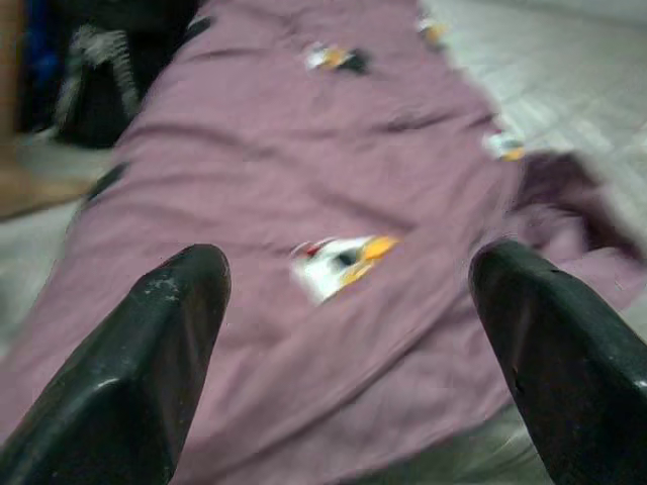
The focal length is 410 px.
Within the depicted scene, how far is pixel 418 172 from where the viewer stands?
0.45 metres

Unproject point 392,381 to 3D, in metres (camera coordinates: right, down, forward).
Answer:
(0.036, 0.078, 0.229)

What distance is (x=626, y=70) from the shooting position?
0.94m

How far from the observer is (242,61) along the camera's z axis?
0.62m

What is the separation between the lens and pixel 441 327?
253mm

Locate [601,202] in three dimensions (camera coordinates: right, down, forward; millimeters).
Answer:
(212, -30, 316)

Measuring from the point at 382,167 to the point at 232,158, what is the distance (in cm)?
15.8

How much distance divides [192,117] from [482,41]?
78.0cm

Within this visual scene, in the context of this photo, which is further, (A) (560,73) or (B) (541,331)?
(A) (560,73)

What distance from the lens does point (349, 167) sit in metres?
0.43

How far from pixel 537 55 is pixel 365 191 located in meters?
0.79

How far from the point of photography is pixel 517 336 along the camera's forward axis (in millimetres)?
83

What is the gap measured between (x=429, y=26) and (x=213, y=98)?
1.771ft

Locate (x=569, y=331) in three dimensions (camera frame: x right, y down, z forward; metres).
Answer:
(0.039, 0.015, 0.065)

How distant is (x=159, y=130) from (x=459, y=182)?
1.074ft

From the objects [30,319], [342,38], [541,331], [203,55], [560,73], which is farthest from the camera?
[560,73]

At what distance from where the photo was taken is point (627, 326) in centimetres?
6.4

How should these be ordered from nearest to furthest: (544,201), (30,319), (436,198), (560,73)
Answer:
1. (30,319)
2. (544,201)
3. (436,198)
4. (560,73)

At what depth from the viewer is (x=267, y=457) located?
212mm

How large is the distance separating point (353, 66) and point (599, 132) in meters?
0.41

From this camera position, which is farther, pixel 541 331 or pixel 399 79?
pixel 399 79

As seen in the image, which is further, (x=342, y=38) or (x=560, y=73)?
(x=560, y=73)

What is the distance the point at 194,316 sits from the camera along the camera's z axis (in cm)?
7.8
